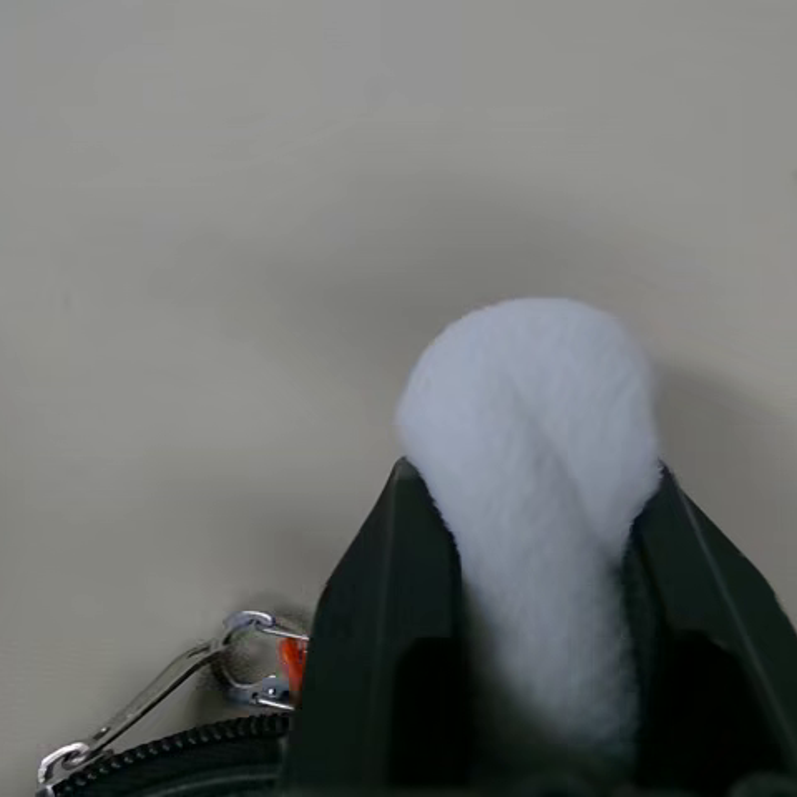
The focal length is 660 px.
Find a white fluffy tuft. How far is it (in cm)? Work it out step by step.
Position in the image: (528, 400)
Edges: (513, 300), (560, 744)
Apparent span = √((560 − 513)² + (744 − 300)²) = 446 px
Real span ≈ 4.7 cm
Depth = focal length × real span ÷ apparent span = 660 × 4.7 ÷ 446 = 7.0 cm
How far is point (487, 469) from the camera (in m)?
0.066
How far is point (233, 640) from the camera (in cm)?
10.9
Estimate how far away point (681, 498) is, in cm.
6.9
